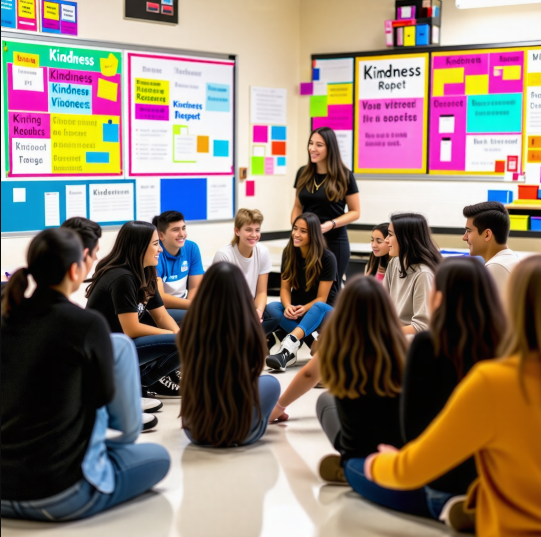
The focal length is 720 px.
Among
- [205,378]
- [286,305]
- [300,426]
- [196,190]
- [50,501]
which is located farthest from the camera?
[196,190]

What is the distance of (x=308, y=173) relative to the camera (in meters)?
4.77

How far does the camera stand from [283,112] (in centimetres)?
633

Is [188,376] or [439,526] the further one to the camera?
[188,376]

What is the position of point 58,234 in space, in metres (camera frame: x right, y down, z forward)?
(-0.60, -0.10, 2.03)

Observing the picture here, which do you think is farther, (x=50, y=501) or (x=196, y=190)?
(x=196, y=190)

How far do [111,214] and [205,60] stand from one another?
149 centimetres

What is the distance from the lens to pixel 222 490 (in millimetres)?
2428

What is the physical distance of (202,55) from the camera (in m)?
5.63

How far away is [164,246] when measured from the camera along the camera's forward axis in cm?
405

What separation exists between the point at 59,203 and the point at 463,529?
11.9 ft

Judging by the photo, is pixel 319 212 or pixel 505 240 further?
pixel 319 212

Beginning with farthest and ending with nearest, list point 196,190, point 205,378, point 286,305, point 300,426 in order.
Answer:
point 196,190 → point 286,305 → point 300,426 → point 205,378

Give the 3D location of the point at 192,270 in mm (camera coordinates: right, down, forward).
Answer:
(-464, 15, 4238)

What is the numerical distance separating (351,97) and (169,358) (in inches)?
142

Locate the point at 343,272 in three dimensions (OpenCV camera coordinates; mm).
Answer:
(488, 28, 4766)

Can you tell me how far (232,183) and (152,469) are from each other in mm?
3931

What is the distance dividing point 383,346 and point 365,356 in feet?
0.23

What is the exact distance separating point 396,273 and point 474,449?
196cm

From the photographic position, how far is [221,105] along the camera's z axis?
5.82m

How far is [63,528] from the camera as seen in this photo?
6.89 ft

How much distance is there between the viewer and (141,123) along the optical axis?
529 centimetres

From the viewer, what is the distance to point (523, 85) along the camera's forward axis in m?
5.54
